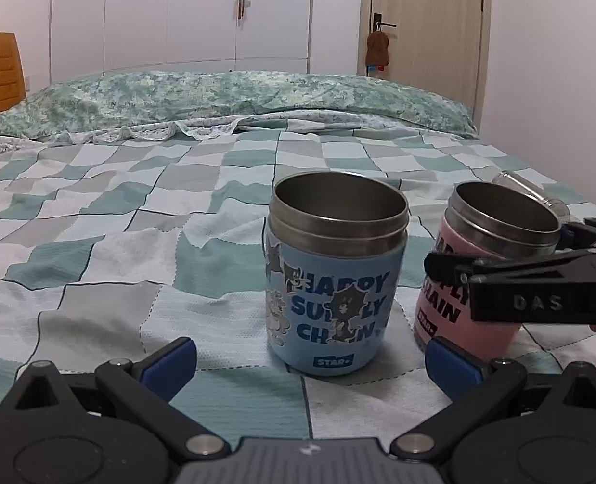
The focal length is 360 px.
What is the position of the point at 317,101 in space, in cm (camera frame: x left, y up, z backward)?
(-5.4, 40.8, -98.7)

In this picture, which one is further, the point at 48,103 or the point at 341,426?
the point at 48,103

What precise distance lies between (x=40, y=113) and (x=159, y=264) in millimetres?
1098

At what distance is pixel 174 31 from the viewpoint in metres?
1.85

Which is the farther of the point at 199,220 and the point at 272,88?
the point at 272,88

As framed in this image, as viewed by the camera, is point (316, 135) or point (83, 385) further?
point (316, 135)

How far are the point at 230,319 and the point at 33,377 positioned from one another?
0.19 meters

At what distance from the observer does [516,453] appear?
0.05m

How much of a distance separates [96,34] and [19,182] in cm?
184.1

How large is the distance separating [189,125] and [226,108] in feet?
0.39

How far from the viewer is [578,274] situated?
11.7 centimetres

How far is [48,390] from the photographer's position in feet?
0.24

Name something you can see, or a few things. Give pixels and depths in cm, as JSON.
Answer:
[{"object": "pink steel cup", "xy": [475, 336], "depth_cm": 20.7}, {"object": "checked bedspread", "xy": [87, 262], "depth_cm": 31.6}, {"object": "green quilt", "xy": [227, 99], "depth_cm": 99.0}, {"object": "upright blue cup", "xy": [335, 282], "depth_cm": 18.2}]

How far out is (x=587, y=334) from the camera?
237mm

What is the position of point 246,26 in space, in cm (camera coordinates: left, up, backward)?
(32.4, 131.0, -188.6)

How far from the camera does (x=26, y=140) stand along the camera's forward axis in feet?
2.85

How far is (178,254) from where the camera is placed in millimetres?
339

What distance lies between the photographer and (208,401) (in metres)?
0.19
